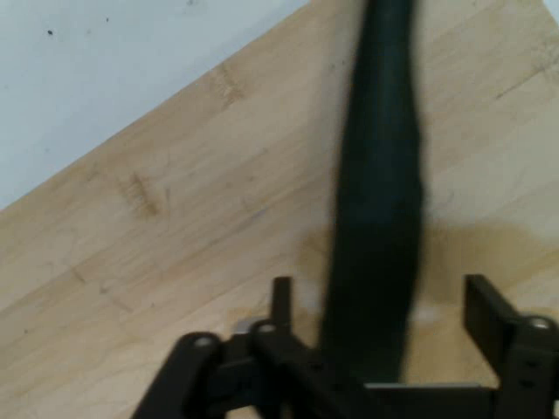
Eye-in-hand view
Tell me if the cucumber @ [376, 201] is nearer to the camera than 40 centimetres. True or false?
True.

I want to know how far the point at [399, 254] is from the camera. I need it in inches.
About 8.6 inches.

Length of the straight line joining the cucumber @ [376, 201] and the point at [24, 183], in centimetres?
About 19.5 centimetres.

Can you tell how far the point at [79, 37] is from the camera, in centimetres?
About 28.6 centimetres.

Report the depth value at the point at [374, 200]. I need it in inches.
About 8.6 inches.

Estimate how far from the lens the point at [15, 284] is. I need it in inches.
About 10.6 inches.

